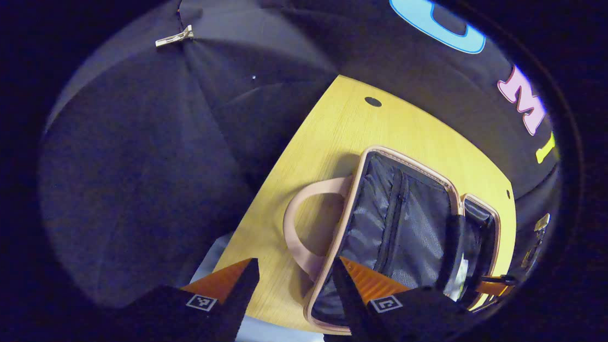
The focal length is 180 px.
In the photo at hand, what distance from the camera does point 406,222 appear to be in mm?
242

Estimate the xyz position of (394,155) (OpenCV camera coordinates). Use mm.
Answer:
(168, -34, 294)

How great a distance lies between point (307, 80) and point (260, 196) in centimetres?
50.5

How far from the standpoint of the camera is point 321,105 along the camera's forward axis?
0.441 meters

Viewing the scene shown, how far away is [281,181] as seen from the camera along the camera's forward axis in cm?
29.9

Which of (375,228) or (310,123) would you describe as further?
(310,123)

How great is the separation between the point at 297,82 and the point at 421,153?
18.46 inches

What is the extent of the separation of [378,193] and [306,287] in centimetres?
19.9

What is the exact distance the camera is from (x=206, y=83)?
1.132 feet

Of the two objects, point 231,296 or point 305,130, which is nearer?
point 231,296

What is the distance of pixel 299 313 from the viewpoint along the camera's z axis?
0.171m

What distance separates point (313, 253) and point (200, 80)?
1.605 feet

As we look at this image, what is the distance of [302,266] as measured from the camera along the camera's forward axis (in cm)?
20.3

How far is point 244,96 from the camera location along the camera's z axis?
0.459 m

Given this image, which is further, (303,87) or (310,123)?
(303,87)

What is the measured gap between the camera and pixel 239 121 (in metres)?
0.473

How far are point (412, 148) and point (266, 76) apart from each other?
491 mm

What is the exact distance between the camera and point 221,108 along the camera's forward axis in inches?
16.57

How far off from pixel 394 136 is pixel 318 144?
0.225 m

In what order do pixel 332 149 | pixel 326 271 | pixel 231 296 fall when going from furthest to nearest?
pixel 332 149 → pixel 326 271 → pixel 231 296

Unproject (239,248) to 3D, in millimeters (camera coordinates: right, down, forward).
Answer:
(-94, 127, 220)

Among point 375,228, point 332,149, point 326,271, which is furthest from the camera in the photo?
point 332,149

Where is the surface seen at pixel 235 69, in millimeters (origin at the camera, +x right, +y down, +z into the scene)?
(-190, -335, 395)
